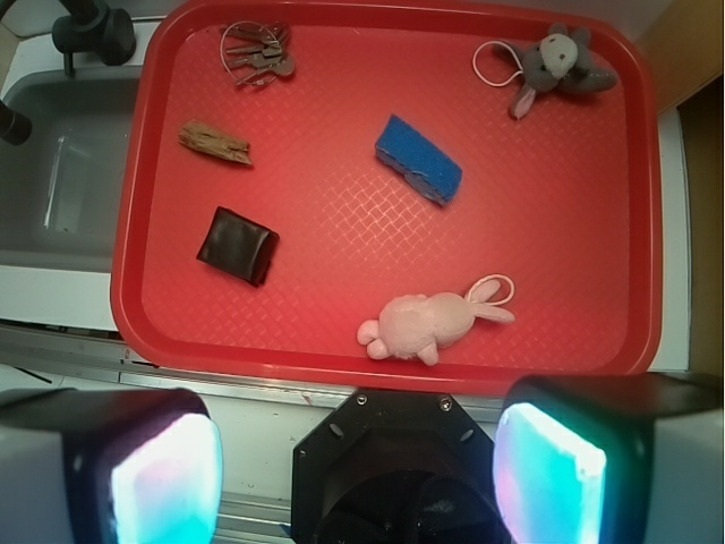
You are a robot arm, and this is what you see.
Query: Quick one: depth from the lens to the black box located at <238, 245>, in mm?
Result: 266
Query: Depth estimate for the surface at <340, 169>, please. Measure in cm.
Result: 29.2
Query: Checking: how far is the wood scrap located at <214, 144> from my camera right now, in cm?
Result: 28.1
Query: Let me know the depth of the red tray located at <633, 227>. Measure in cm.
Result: 27.7
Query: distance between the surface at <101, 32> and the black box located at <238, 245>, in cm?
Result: 21.5
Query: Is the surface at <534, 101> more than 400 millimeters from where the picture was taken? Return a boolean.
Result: False
